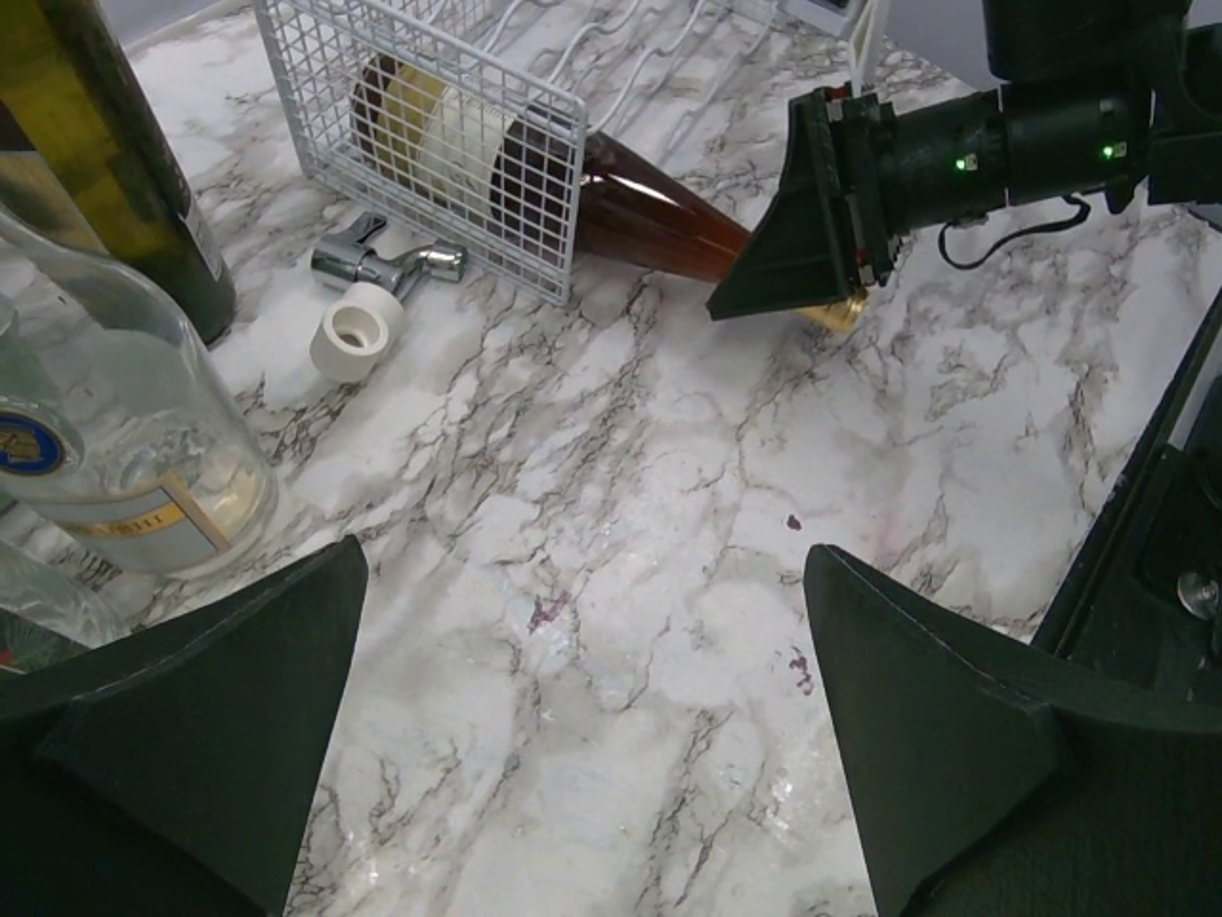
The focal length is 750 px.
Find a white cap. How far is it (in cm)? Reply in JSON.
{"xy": [358, 329], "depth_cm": 39.9}
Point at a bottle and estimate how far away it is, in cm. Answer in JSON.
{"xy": [128, 447], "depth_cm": 26.8}
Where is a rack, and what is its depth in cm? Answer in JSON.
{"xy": [447, 113], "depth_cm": 41.9}
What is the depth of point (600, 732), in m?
0.359
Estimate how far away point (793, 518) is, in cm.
42.5
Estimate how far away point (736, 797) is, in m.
0.353
